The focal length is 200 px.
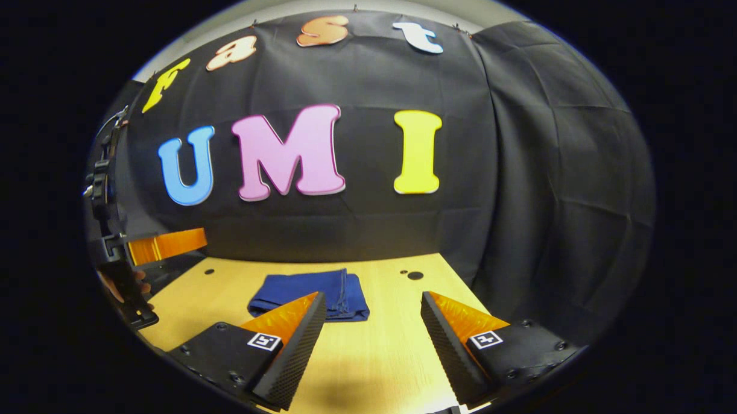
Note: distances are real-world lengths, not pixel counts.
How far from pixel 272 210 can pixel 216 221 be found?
0.27m

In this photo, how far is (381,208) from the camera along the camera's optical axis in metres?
0.64

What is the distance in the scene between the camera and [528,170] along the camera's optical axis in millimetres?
537

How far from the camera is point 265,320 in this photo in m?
0.09

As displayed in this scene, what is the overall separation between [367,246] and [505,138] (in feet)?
2.45

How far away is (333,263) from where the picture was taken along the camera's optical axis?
0.71 metres

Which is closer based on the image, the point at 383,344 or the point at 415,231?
the point at 383,344

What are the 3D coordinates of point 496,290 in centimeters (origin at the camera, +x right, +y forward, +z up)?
(60.9, 68.6, -44.6)

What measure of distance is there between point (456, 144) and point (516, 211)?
389 millimetres

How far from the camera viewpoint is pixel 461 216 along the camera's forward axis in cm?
69.8

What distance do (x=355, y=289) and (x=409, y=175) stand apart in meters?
0.44

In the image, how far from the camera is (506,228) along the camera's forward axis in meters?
0.66

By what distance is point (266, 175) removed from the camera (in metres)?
0.54

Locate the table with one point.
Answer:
[366, 362]

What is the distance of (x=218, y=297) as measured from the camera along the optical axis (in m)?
0.45

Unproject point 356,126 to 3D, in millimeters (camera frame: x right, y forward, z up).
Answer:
(-35, 539, 275)

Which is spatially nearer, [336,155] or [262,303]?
[262,303]

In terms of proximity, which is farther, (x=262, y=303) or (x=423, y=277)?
(x=423, y=277)
